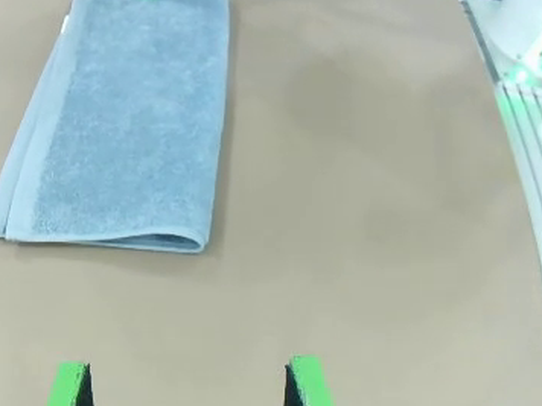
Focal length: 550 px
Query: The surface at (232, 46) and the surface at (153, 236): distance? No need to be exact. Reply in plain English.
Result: As the crow flies, the surface at (232, 46) to the surface at (153, 236) is 24 centimeters.
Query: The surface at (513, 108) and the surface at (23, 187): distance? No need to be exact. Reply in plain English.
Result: As the crow flies, the surface at (513, 108) to the surface at (23, 187) is 69 centimeters.
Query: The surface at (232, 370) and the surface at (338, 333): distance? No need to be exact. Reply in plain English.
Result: As the crow flies, the surface at (232, 370) to the surface at (338, 333) is 8 centimeters.
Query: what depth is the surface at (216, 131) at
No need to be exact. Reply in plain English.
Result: The surface at (216, 131) sits 48 centimeters from the camera.
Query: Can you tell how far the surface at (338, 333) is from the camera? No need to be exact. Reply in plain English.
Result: Seen from the camera, the surface at (338, 333) lies at a depth of 39 centimeters.
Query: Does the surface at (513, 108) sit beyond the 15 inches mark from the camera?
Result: Yes.
